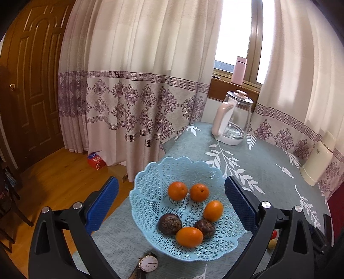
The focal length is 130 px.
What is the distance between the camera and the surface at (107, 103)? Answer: around 96.3 cm
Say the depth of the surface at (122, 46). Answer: around 69.1 cm
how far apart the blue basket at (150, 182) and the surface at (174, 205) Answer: around 6.6 cm
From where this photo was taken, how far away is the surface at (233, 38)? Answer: around 58.5 cm
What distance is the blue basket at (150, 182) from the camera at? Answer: around 24.2 cm
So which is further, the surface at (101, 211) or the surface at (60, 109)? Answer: the surface at (60, 109)
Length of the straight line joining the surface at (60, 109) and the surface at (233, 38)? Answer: around 161.4 cm
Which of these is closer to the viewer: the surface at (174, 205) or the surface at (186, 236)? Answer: the surface at (186, 236)
